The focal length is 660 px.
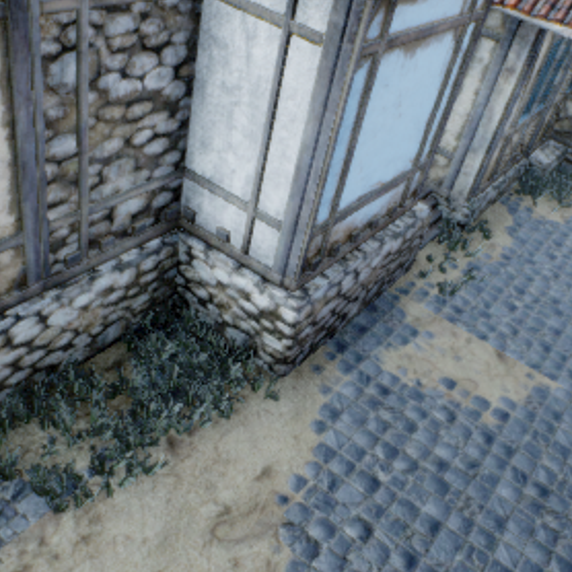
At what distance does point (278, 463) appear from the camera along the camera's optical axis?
6.35 meters

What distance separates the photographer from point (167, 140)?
21.9 ft

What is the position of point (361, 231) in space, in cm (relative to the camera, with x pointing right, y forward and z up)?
(90, 787, 62)

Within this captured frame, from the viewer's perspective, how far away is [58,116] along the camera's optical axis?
5.41 metres

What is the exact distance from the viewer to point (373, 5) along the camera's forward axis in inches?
213

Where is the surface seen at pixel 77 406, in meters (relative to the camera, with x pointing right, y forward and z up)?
(-2.03, 6.41, -1.20)

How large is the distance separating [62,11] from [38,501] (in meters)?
3.87

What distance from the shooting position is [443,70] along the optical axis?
24.5ft

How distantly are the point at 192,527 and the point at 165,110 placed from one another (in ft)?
12.7

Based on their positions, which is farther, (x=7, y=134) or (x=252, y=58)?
(x=252, y=58)

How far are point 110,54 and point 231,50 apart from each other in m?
1.15

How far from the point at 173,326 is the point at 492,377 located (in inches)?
155

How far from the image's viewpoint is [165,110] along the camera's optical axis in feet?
21.1

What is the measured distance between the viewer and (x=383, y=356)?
26.1 feet

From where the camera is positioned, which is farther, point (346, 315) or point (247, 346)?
point (346, 315)

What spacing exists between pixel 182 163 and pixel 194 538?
12.3ft

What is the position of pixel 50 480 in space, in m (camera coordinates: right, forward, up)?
(-2.05, 5.68, -1.71)

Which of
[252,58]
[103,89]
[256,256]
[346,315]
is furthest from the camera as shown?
[346,315]

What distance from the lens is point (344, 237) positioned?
7510 mm

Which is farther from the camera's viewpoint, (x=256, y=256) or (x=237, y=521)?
(x=256, y=256)

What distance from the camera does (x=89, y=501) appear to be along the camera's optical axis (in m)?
5.49

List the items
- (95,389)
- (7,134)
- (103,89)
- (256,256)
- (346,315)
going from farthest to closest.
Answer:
1. (346,315)
2. (256,256)
3. (95,389)
4. (103,89)
5. (7,134)

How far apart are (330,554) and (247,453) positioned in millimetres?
1283
